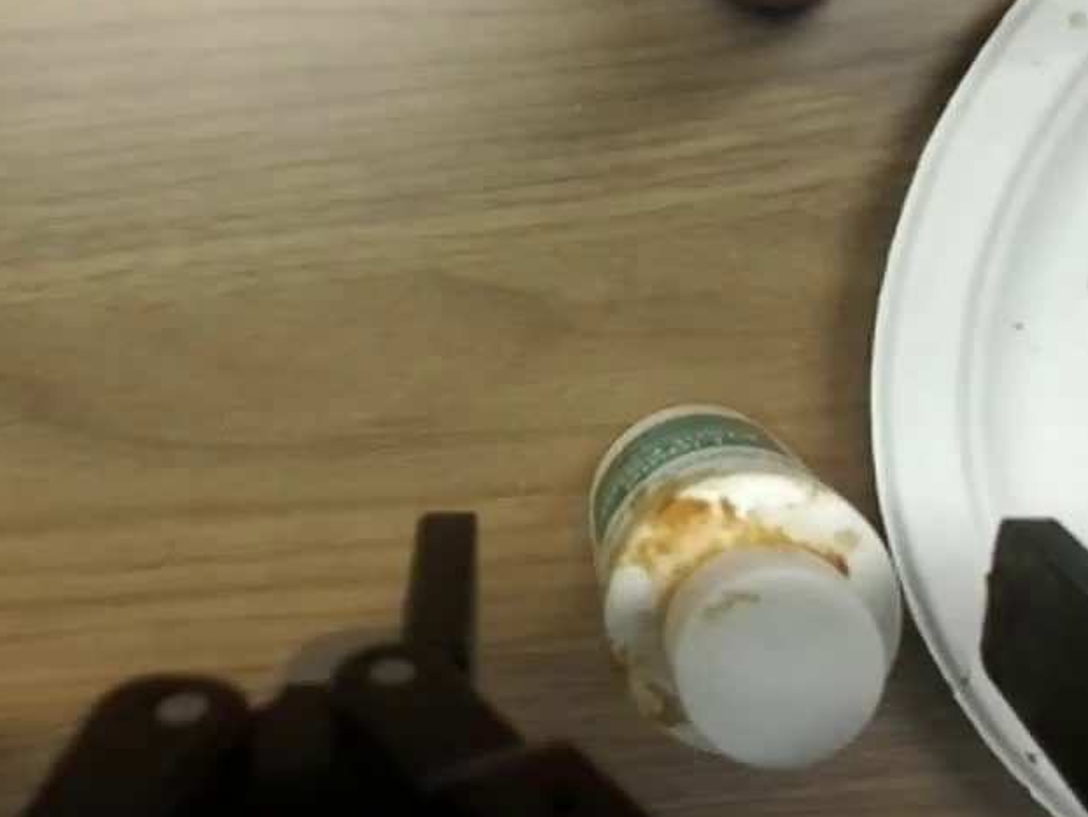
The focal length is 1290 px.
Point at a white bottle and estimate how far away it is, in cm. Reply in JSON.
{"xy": [750, 593], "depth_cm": 15.7}
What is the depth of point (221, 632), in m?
0.259
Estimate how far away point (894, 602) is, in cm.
17.4
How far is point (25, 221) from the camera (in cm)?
25.0
